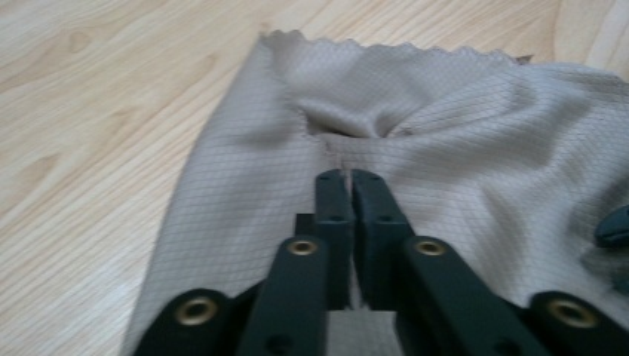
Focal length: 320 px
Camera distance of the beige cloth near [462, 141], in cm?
approximately 10.9 centimeters
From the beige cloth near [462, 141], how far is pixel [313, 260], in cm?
approximately 7.2 centimeters
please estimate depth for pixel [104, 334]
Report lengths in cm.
approximately 10.9 centimeters
